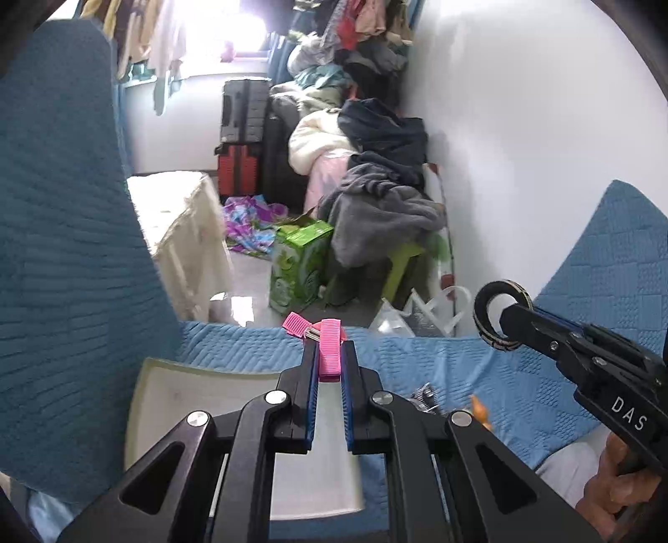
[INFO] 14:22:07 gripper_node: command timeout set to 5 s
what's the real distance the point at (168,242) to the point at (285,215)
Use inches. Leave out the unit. 42.4
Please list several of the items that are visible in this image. Suitcases, piled clothes, a green box, a tray, blue quilted fabric and a gripper.
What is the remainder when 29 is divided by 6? The remainder is 5.
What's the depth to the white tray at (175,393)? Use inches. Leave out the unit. 12.5
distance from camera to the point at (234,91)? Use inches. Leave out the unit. 41.7
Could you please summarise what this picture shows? A black gripper holds a small pink item above a white tray on blue quilted fabric, with a cluttered room containing clothes and luggage in the background.
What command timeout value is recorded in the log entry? 5 s
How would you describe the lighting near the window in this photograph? The window area is very bright and overexposed.
